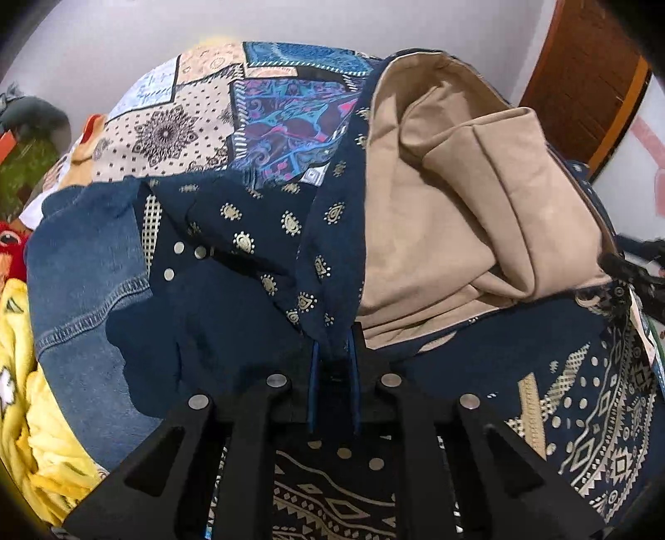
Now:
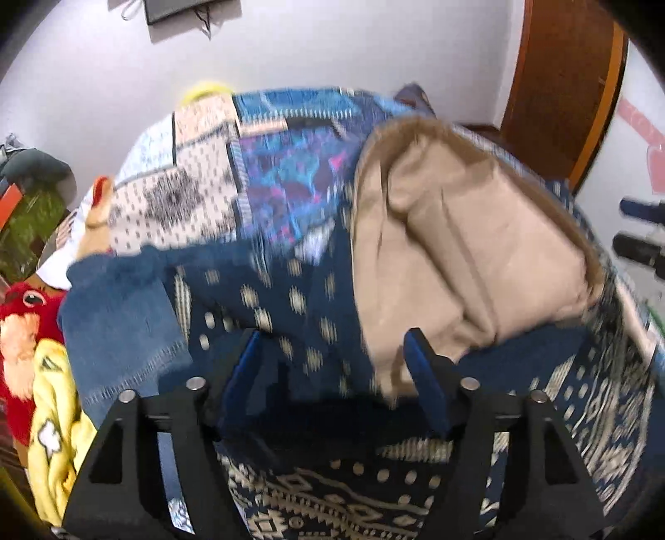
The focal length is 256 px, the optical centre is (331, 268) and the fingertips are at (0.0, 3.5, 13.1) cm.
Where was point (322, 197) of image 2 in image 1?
[327, 139]
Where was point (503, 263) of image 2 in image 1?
[542, 207]
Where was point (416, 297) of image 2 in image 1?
[436, 240]
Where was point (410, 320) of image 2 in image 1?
[428, 265]
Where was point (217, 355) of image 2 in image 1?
[182, 289]
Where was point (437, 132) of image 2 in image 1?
[461, 76]
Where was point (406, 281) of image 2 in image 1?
[424, 221]
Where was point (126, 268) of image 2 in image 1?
[101, 196]
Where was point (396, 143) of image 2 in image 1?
[415, 78]
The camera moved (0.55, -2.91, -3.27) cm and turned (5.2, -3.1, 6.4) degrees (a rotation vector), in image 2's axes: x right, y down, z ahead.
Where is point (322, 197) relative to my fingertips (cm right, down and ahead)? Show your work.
Same point in image 1: (327, 139)
Lens distortion: too large to triangulate
Depth ≈ 26.4 cm
Right of the camera ≈ -1.0 cm
Down from the camera ≈ -7.5 cm
From the fingertips = (right, down, depth) - fingertips = (-1.0, -7.5, 26.4) - (0.0, 3.5, 13.1) = (-1.0, -11.0, 13.3) cm
Between the fingers? no
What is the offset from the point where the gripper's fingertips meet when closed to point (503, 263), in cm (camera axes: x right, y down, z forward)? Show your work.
Same point in image 1: (542, 207)
Lens distortion: too large to triangulate
Depth ≈ 13.8 cm
Right of the camera ≈ 11.1 cm
Down from the camera ≈ -0.3 cm
From the fingertips = (right, down, depth) - fingertips = (11.1, -0.3, 13.8) - (0.0, 3.5, 13.1) = (11.1, -3.8, 0.7) cm
Between the fingers? no
